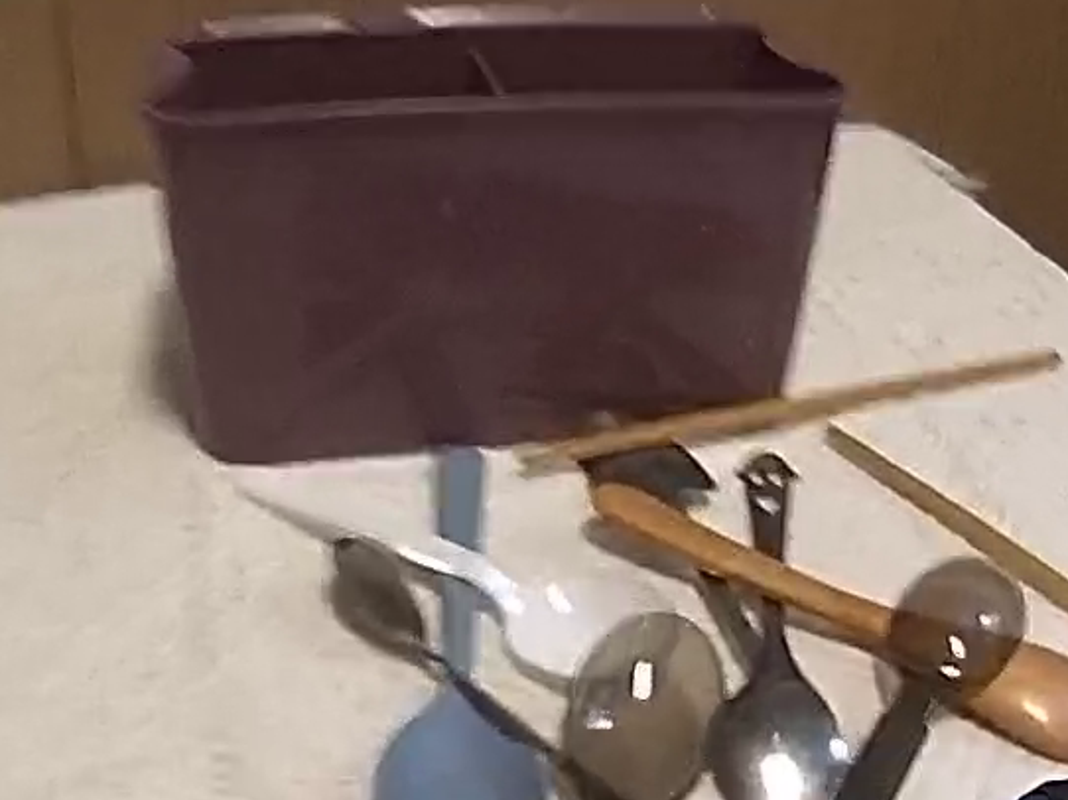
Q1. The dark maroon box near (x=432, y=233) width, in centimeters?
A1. About 17.4 cm across.

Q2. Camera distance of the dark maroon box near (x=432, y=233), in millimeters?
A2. The depth is 307 mm.

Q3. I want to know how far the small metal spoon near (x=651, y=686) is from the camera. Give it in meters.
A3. It's 0.241 m away.

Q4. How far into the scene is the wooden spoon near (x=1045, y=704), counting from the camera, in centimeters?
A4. Close to 25.2 cm.

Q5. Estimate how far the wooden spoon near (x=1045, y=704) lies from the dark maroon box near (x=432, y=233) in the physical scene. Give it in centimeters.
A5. It's about 19.0 cm.

